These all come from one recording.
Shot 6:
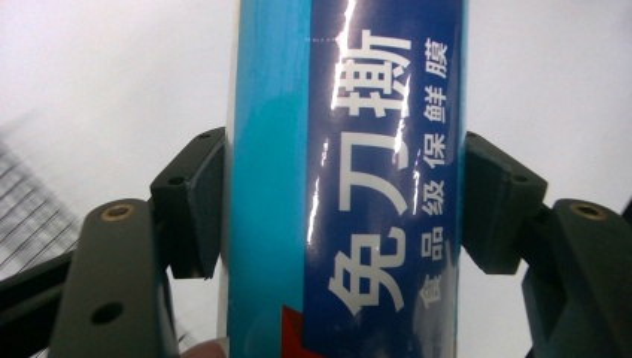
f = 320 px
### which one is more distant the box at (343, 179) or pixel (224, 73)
Pixel (224, 73).

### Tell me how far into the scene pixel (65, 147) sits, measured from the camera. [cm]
Approximately 24.3 centimeters.

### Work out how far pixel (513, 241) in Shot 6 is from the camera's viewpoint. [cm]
Approximately 8.0 centimeters.

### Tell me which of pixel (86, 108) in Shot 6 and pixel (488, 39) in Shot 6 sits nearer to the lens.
Pixel (86, 108) in Shot 6.

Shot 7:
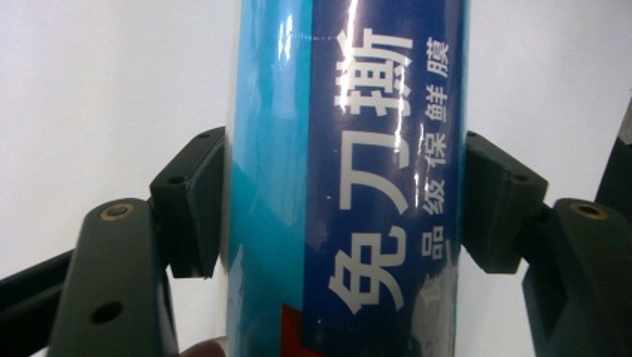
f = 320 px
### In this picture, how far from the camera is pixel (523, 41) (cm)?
Approximately 19.3 centimeters.

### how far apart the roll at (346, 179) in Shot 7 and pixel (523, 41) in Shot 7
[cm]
Approximately 19.4 centimeters.

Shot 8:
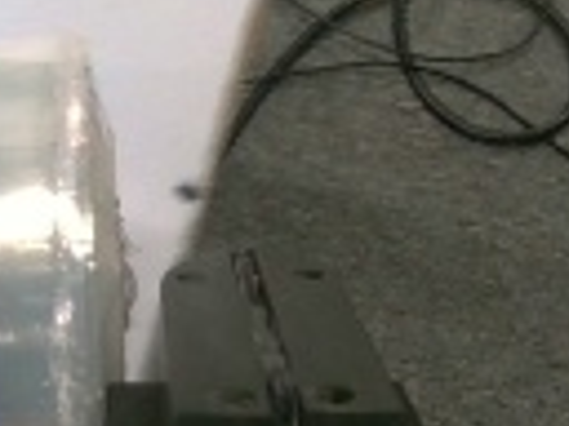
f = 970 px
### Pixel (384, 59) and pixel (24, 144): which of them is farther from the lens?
Pixel (384, 59).

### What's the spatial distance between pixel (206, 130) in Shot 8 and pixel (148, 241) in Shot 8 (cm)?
Approximately 2.1 centimeters.

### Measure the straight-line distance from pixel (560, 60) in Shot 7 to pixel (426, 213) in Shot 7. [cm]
Approximately 19.7 centimeters.

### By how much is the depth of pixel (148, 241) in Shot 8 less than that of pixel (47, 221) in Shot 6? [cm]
8.2 centimeters.

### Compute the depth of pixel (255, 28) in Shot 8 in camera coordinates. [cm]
Approximately 16.7 centimeters.

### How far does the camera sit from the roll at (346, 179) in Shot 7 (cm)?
Approximately 6.5 centimeters.

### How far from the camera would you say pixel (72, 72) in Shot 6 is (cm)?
Approximately 25.4 centimeters.

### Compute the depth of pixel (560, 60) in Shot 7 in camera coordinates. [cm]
Approximately 19.7 centimeters.

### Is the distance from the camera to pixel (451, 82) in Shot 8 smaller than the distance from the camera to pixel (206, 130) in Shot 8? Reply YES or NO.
NO.

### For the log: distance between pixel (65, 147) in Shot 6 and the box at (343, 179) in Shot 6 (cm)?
Approximately 26.5 centimeters.

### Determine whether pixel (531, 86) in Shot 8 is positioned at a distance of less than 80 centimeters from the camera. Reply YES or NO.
NO.

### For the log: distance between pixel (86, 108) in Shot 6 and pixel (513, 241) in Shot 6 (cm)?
Approximately 29.3 centimeters.

